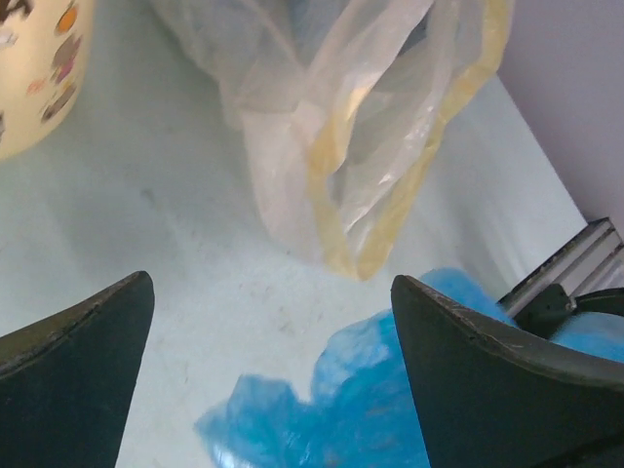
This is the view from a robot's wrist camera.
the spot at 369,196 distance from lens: 0.48 meters.
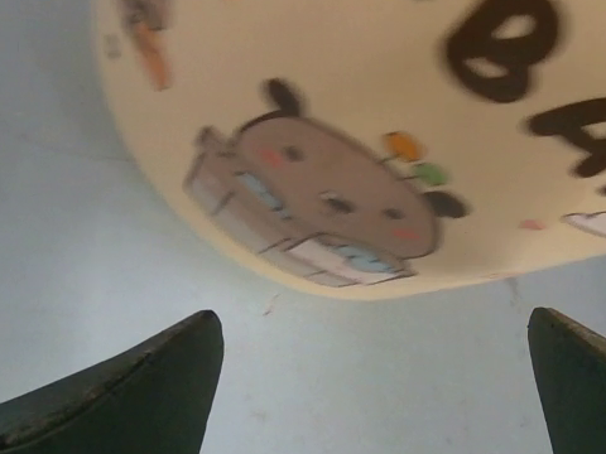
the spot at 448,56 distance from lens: 0.09 meters.
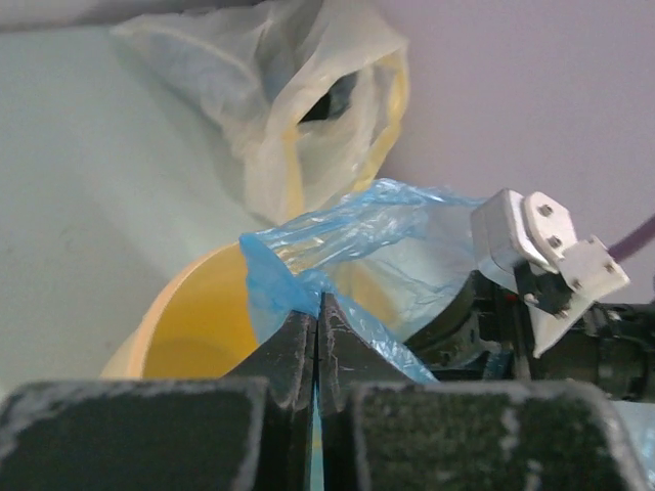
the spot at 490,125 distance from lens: 0.71 meters.
